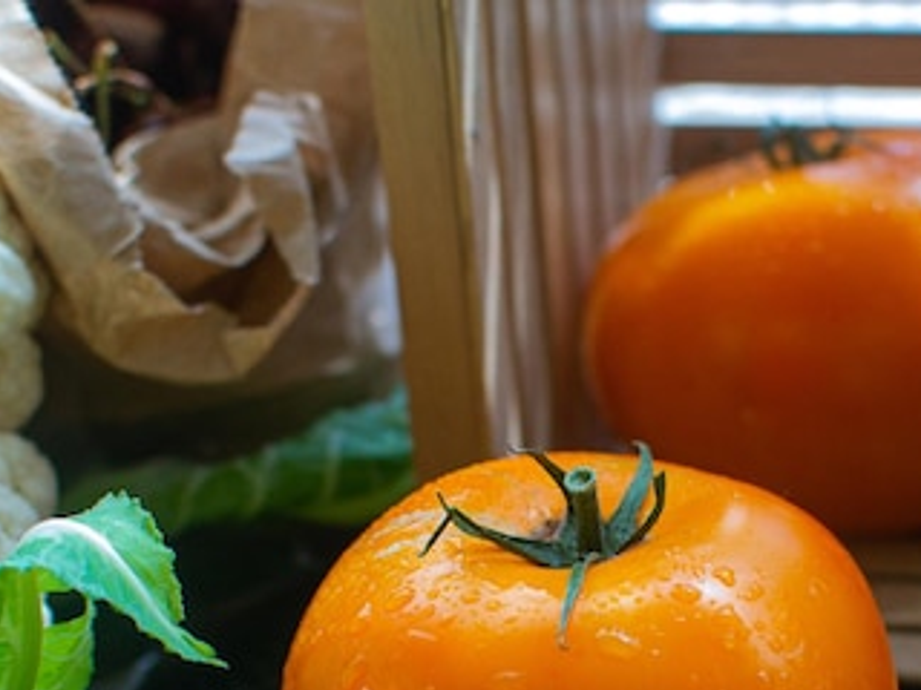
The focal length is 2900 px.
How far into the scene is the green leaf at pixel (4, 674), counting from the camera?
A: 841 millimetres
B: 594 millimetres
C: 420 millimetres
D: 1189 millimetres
C
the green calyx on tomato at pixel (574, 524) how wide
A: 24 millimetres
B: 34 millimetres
B
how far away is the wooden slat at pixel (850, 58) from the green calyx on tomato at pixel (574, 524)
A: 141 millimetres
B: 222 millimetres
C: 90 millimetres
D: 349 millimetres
B
